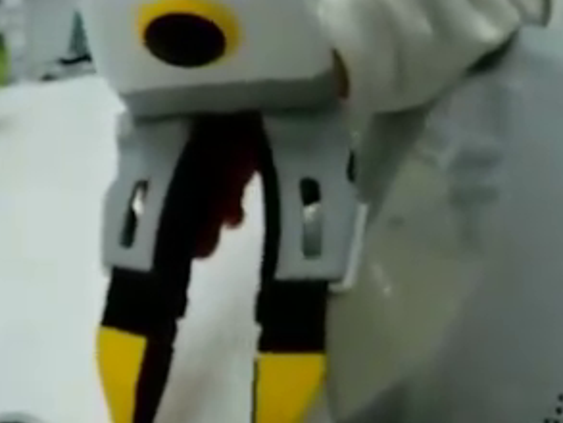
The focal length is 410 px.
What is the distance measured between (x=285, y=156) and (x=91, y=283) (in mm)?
158

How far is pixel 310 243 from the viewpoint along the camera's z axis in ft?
0.439

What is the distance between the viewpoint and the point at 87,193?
1.173ft

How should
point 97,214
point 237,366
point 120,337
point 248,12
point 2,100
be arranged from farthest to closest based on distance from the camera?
1. point 2,100
2. point 97,214
3. point 237,366
4. point 120,337
5. point 248,12

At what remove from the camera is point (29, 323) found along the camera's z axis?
0.183 m

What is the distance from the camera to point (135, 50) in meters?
0.107

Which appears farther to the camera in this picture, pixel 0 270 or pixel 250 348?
pixel 0 270

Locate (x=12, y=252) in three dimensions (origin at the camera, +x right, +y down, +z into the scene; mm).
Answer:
(-192, 26, 247)

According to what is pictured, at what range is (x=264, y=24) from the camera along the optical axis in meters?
0.102

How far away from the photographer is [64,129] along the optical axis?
0.624 metres

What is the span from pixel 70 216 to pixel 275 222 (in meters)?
0.241

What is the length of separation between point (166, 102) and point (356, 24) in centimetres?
11.7

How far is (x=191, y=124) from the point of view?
0.487 feet

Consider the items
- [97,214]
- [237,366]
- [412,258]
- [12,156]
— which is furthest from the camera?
[12,156]

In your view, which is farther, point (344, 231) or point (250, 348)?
point (250, 348)

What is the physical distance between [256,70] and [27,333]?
17.4 centimetres

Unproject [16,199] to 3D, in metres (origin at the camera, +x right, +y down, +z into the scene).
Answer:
(-0.255, -0.019, 0.338)

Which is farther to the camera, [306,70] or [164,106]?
[164,106]

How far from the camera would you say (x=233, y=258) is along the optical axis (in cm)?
27.0

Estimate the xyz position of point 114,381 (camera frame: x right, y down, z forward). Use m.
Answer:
(-0.058, 0.061, 0.127)

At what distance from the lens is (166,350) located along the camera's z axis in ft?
0.464

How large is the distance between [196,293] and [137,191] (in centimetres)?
9.7
